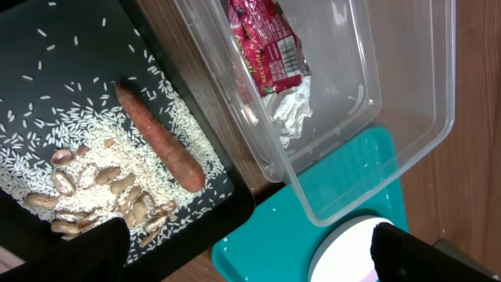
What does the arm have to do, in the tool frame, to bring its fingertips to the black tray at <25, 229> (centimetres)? Left 20.2 cm, down 9.8 cm and forward 9.7 cm
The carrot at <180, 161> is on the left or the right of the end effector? Left
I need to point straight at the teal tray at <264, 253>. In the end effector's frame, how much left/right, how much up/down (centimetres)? Right 2.0 cm and down 23.3 cm
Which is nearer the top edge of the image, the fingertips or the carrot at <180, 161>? The carrot at <180, 161>
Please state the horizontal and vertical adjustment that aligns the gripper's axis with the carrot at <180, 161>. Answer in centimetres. Left 6.8 cm and down 5.2 cm
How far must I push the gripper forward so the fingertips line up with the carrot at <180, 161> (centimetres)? 14.0 cm
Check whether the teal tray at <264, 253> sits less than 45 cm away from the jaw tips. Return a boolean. True
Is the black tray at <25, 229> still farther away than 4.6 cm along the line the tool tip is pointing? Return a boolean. True
